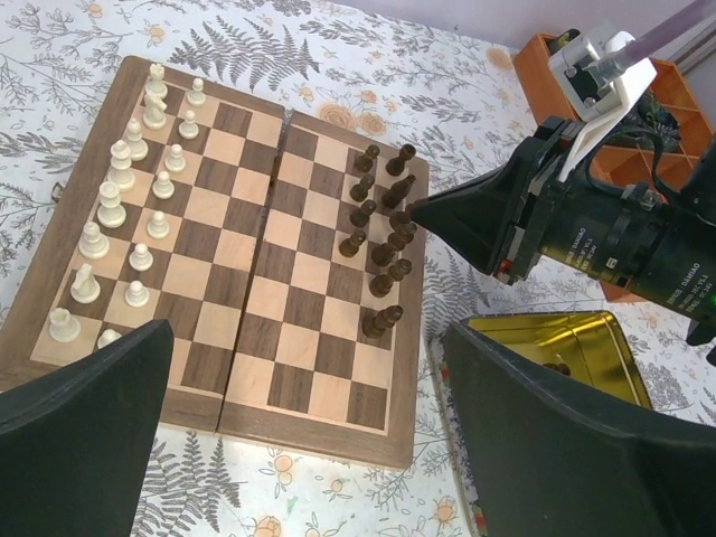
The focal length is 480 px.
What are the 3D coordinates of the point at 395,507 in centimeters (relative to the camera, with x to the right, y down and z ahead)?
(2.7, 17.7, 35.7)

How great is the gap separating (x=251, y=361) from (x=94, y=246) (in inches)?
5.21

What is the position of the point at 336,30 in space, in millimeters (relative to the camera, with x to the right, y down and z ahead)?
(-26, -273, 553)

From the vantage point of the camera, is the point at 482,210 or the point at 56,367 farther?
the point at 482,210

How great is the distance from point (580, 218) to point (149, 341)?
0.859 feet

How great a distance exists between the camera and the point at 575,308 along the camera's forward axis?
51.8 centimetres

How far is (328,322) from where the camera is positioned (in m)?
0.368

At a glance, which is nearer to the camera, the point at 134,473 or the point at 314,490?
the point at 134,473

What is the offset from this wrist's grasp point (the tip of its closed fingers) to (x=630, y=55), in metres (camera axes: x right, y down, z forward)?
(0.143, -0.121, 0.089)

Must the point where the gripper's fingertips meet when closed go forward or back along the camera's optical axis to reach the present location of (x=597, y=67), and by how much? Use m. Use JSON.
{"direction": "forward", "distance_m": 0.096}

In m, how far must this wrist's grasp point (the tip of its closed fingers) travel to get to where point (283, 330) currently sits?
0.208

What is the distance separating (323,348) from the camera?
358 mm

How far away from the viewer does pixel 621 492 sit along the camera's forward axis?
0.225ft

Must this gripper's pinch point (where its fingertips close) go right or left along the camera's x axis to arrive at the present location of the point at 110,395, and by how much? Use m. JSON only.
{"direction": "left", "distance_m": 0.038}

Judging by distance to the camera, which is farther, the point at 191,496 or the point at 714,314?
the point at 191,496

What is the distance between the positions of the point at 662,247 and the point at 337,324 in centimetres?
21.4

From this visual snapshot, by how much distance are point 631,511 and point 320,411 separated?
0.286 m

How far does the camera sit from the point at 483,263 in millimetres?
355

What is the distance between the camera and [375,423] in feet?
1.151

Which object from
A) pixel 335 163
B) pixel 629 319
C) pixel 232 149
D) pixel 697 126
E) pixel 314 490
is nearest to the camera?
pixel 314 490

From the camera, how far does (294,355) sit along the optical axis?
346 mm

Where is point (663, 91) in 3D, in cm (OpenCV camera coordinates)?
(44.6, -26.0, 74.1)

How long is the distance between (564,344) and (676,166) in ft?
1.092

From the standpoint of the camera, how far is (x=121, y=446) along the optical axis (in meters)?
0.104

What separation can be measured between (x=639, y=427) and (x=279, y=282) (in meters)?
0.308

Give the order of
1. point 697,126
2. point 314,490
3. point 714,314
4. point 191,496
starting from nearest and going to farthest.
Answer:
point 714,314
point 191,496
point 314,490
point 697,126

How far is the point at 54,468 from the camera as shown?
76 millimetres
